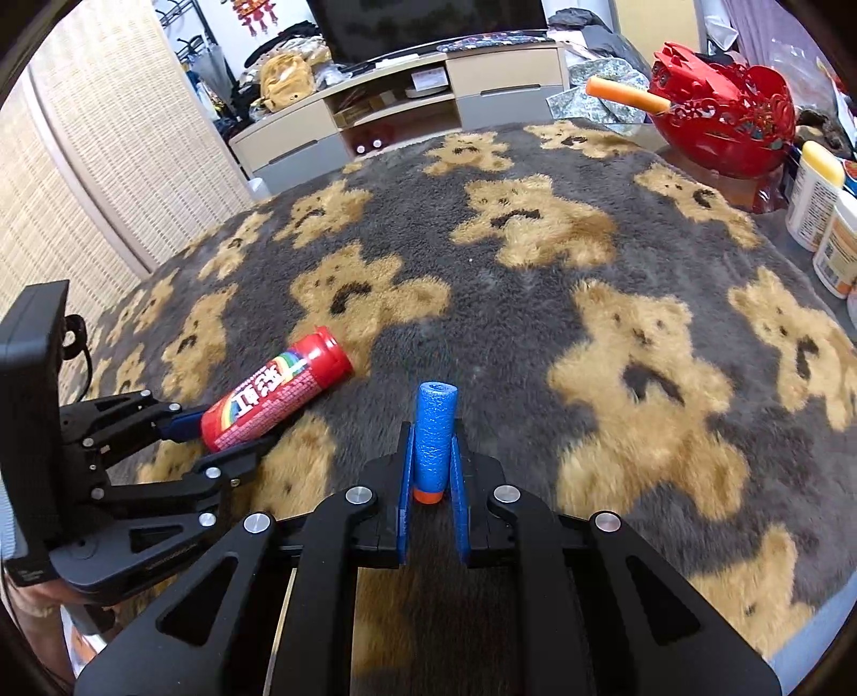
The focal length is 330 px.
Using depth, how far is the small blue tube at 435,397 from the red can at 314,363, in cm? 8.1 cm
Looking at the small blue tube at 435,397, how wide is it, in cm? 1.2 cm
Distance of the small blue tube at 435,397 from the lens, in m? 0.104 m
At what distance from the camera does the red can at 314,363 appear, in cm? 15.9 cm
